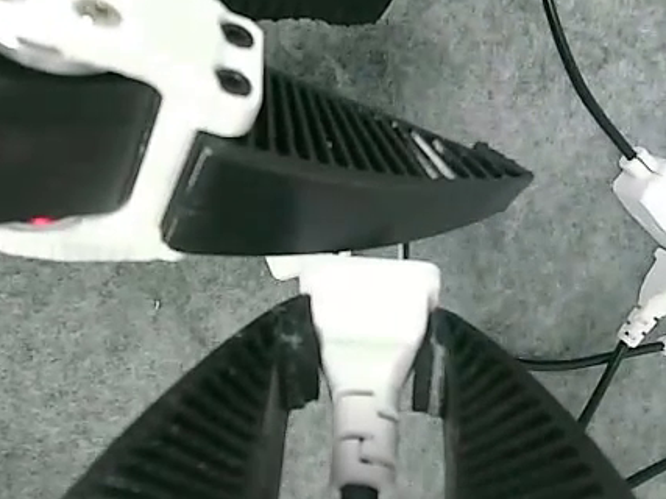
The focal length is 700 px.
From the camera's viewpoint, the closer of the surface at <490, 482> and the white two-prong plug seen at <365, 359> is the surface at <490, 482>.
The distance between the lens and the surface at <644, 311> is 10.2 inches.
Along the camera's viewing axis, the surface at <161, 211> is 4.4 inches out.
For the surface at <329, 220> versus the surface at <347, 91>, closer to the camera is the surface at <329, 220>.
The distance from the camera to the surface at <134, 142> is 4.0 inches.
